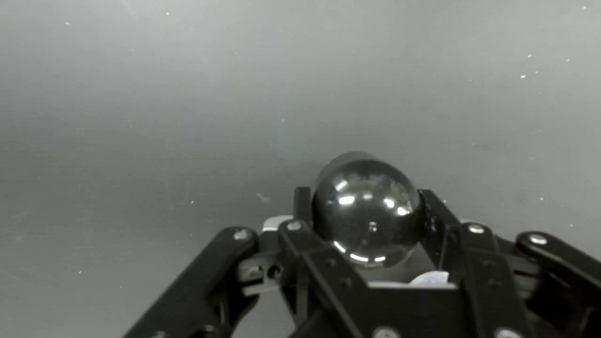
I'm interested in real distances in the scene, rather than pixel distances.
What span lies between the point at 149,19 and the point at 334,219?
191 mm

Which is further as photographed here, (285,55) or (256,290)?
(285,55)

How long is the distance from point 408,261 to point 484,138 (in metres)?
0.10

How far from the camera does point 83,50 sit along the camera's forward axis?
0.793 ft

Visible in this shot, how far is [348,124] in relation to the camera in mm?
239

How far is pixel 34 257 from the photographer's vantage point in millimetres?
275

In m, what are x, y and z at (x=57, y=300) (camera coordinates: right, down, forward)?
(-0.201, 0.106, 0.282)

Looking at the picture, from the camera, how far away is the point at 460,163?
240mm

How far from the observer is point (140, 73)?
242 millimetres

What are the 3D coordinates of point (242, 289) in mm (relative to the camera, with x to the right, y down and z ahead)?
(-20, 40, 115)

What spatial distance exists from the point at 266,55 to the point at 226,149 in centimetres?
7.2

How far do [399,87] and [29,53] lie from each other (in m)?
0.26

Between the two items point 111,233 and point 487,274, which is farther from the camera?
point 111,233

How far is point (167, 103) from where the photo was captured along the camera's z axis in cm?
24.5

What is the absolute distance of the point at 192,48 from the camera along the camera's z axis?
237 millimetres

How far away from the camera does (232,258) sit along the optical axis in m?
0.10

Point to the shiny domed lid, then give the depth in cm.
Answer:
(367, 211), 14.8 cm

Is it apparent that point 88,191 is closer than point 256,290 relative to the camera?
No
